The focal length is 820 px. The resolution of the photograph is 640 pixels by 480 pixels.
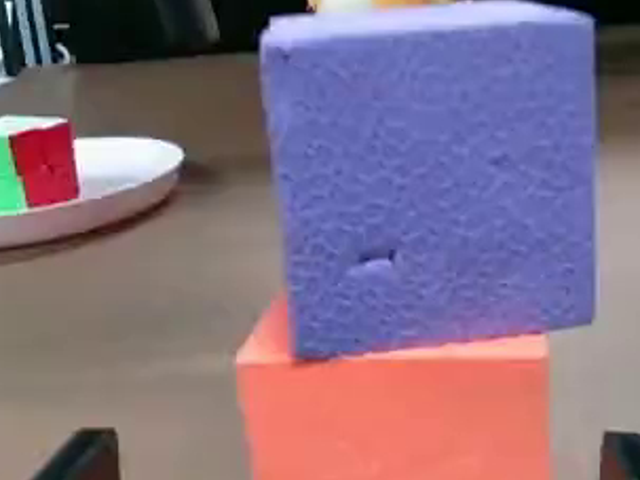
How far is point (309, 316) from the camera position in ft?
0.512

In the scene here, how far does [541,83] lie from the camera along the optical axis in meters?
0.140

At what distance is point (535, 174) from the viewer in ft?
0.479

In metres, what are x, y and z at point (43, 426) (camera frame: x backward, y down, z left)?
(-0.275, 0.058, 0.087)

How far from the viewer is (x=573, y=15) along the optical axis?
14.2 centimetres

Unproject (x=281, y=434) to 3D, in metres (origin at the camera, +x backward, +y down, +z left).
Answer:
(-0.168, 0.038, 0.007)

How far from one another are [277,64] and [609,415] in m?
0.161

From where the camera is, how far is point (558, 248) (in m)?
0.151

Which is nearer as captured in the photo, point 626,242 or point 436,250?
point 436,250

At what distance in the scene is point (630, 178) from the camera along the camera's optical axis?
466 mm

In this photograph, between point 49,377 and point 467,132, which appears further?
point 49,377

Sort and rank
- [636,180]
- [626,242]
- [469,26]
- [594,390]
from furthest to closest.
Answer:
[636,180] → [626,242] → [594,390] → [469,26]

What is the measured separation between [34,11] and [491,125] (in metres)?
1.287

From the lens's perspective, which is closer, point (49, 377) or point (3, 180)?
point (49, 377)

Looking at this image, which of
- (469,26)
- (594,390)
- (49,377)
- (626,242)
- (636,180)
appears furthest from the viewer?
(636,180)

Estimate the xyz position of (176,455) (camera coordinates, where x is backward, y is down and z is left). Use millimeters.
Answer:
(-250, 62, 41)

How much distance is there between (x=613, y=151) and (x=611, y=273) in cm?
21.5

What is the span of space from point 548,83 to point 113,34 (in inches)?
50.07

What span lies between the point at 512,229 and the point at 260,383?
2.25 inches

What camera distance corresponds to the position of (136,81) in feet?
3.518

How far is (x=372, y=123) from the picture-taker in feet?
0.468

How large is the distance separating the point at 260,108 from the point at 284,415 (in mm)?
654

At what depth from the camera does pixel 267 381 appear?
16.4 cm
